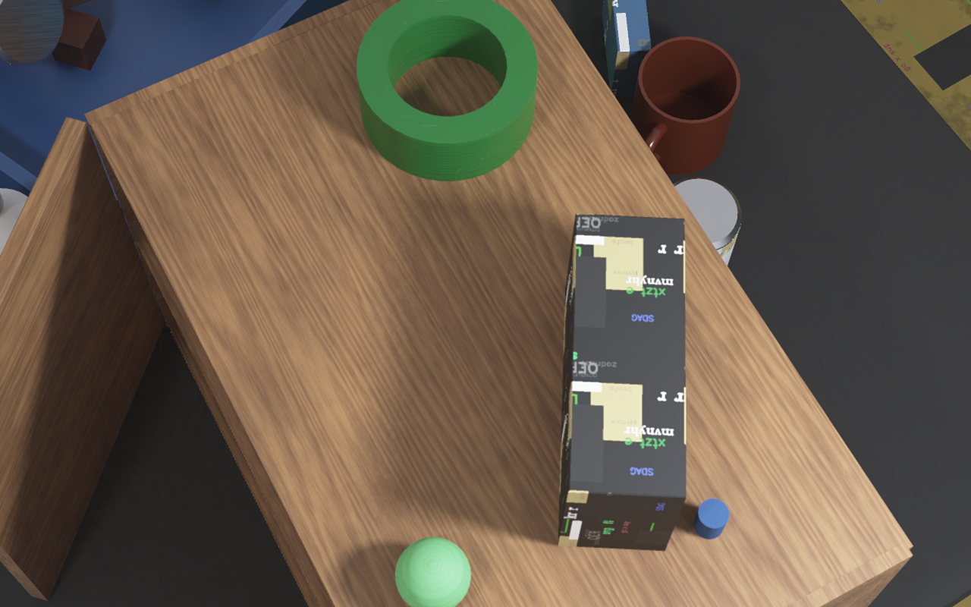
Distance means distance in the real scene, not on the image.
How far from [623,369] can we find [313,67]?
336 mm

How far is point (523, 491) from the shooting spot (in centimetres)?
98.5

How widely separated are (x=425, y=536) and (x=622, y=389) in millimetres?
157

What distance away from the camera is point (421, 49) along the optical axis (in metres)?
1.097

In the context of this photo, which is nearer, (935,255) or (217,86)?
(217,86)

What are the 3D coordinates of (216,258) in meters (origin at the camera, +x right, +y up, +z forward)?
(-0.170, 0.028, 1.047)

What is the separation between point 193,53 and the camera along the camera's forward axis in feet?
4.898

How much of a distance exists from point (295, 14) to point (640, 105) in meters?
0.307

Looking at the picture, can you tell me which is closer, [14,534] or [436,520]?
[436,520]

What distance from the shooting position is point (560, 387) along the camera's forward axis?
101.3 centimetres

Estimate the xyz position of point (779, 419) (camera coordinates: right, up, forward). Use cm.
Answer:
(17.8, -7.0, 100.7)

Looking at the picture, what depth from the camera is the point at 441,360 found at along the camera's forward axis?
1.020 m

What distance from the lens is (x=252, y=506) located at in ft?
4.325

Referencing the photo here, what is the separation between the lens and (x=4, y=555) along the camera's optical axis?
1.174 meters

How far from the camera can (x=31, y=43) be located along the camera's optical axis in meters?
1.374

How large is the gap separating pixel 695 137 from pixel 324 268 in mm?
461

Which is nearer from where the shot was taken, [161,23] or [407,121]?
[407,121]

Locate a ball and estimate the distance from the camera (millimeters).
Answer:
(432, 573), 920 millimeters
